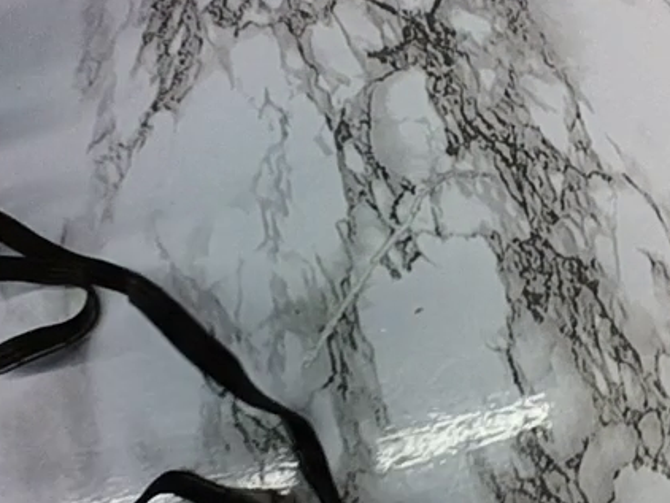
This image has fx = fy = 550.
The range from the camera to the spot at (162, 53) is 17.4 cm.
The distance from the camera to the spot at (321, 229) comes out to 15.4 cm.
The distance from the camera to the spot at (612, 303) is 14.6 cm.
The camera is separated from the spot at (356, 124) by 16.4 cm.
